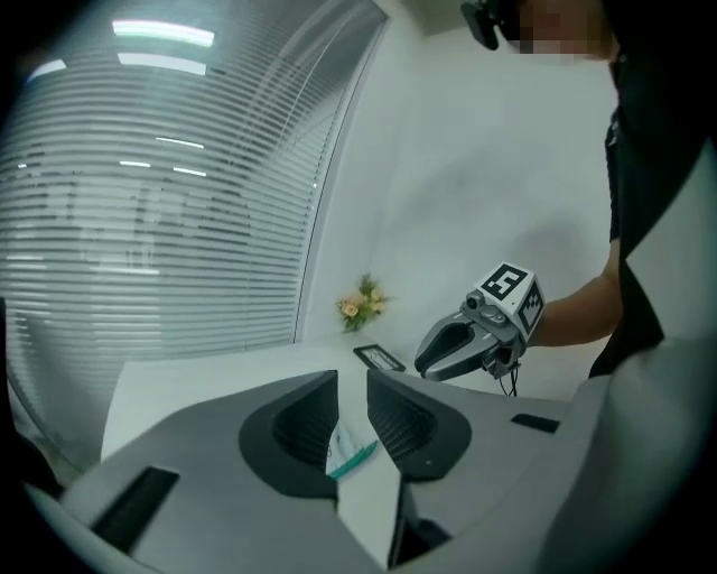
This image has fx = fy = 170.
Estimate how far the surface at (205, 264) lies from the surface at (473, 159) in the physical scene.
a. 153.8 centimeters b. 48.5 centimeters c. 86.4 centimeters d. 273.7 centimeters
c.
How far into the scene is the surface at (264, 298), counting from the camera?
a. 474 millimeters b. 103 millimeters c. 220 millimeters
a.
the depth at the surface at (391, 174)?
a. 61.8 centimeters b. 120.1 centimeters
a.
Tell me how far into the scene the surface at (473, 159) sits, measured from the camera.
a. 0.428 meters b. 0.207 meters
a.
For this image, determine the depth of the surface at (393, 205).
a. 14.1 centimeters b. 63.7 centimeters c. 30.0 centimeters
b.
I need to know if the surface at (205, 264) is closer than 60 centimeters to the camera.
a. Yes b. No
a.
